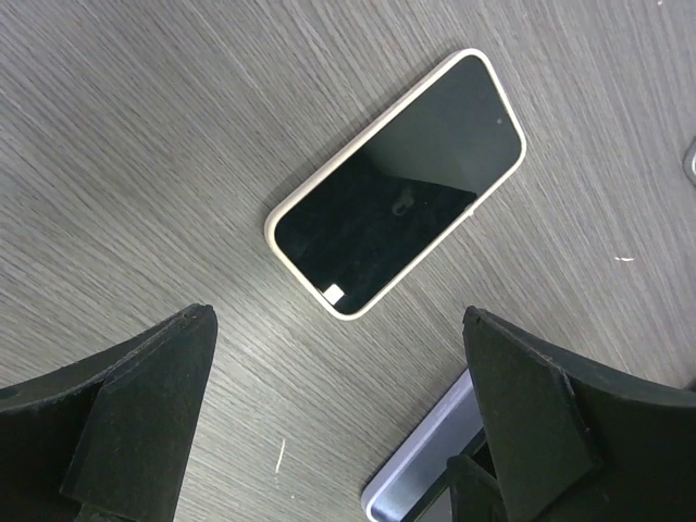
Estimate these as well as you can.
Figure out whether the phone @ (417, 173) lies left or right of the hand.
right
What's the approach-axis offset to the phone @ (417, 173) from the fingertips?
9.8 centimeters
